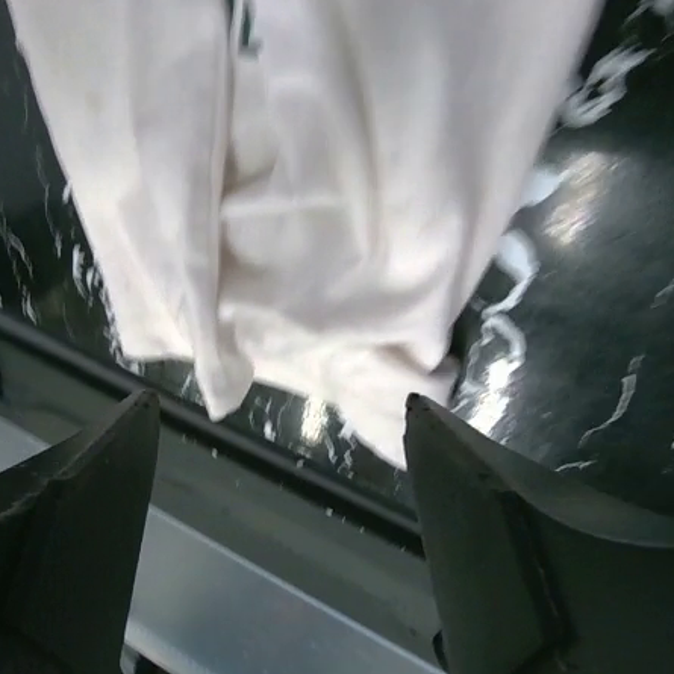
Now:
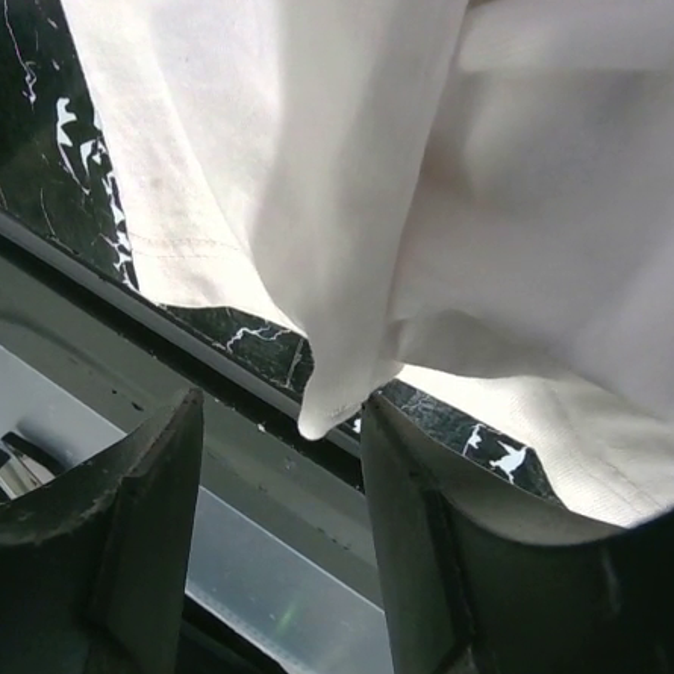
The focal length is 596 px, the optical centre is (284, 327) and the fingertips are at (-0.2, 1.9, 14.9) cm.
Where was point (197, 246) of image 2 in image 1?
[151, 319]
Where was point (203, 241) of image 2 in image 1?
[153, 315]
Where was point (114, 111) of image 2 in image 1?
[103, 254]
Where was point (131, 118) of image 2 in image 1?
[111, 256]
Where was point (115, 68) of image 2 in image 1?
[102, 232]
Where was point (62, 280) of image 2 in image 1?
[76, 371]
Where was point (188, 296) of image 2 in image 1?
[151, 352]
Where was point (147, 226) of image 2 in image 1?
[124, 314]
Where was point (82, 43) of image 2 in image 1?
[85, 220]
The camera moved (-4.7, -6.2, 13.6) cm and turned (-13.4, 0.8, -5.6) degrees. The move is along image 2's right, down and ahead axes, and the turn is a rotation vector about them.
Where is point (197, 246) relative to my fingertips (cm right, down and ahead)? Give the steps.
Match in image 1: (151, 319)
Lens distortion: small
With the camera's turn undone = (151, 319) rotated by (13.4, -0.8, 5.6) degrees = (146, 162)
Parallax in y = 162 - 246 = -84 px
Pixels from centre = 162 - 327 = -165 px
Depth = (focal length * move down - pixels from centre * move ahead) / parallax = (596 * (-6.2) - (-165) * 13.6) / (-84) = (-3695.2 - (-2244)) / (-84) = -1451.2 / (-84) = 17.3 cm
Right of the camera = (x - centre x) * depth / focal length = (197 - 284) * 17.3 / 596 = -2.5 cm
Down from the camera = (y - centre y) * depth / focal length = (246 - 327) * 17.3 / 596 = -2.4 cm
From the fingertips = (right, down, depth) - fingertips = (-2.5, -2.4, 17.3) - (-0.2, 1.9, 14.9) = (-2.3, -4.3, 2.4) cm
Between the fingers? no
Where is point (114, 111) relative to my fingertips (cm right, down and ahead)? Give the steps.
Match in image 1: (103, 254)
Lens distortion: small, but the point shifts too little to triangulate reliably
Depth ≈ 16.7 cm
Right of the camera = (x - centre x) * depth / focal length = (114 - 284) * 16.7 / 596 = -4.8 cm
Down from the camera = (y - centre y) * depth / focal length = (111 - 327) * 16.7 / 596 = -6.1 cm
From the fingertips = (right, down, depth) - fingertips = (-4.8, -6.1, 16.7) - (-0.2, 1.9, 14.9) = (-4.6, -8.0, 1.8) cm
Between the fingers? no
